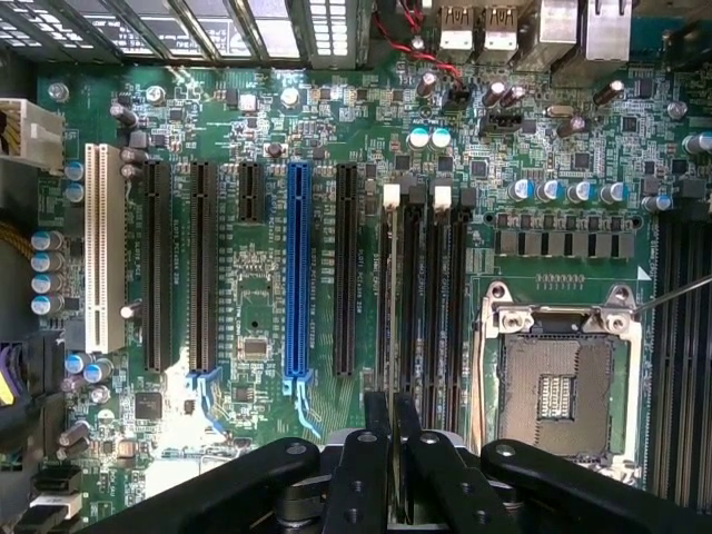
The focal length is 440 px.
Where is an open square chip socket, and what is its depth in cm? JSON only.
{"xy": [553, 389], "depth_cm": 19.6}
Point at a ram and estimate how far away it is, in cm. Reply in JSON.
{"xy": [389, 334], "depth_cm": 19.0}
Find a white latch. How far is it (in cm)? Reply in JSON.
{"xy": [389, 197], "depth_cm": 17.5}
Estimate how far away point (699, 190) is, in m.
0.19
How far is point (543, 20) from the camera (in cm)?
16.3
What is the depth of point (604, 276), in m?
0.20
